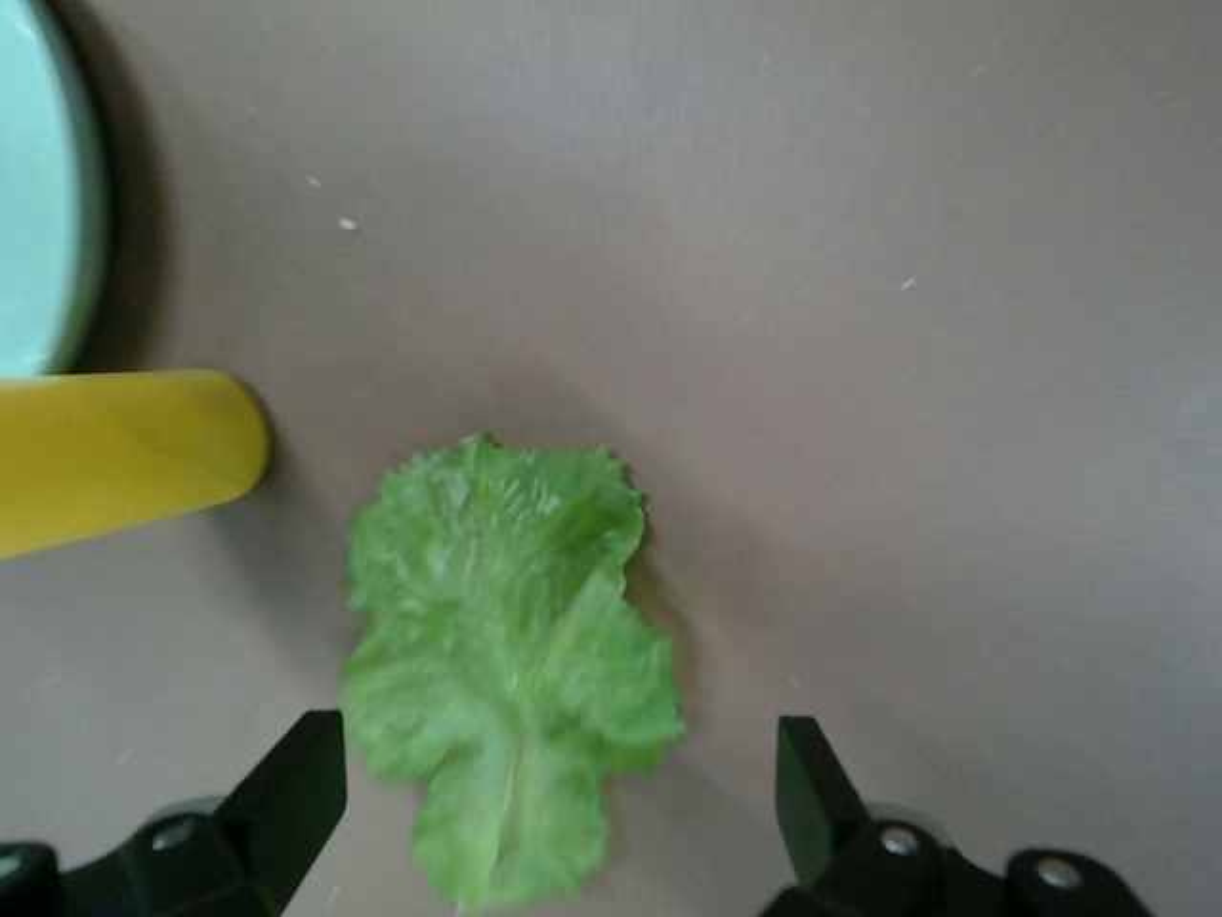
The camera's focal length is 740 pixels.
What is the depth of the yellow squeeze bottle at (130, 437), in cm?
21.1
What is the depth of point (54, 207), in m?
0.256
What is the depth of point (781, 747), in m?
0.140
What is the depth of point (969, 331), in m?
0.187
